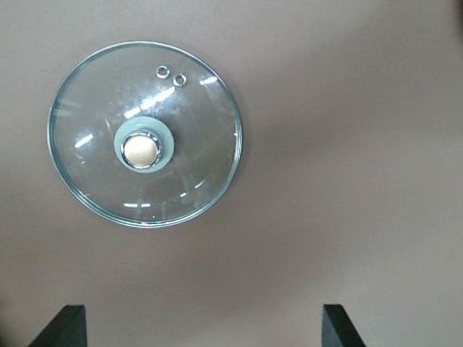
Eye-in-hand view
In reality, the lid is 23.6 centimetres wide.
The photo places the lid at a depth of 44.1 centimetres.
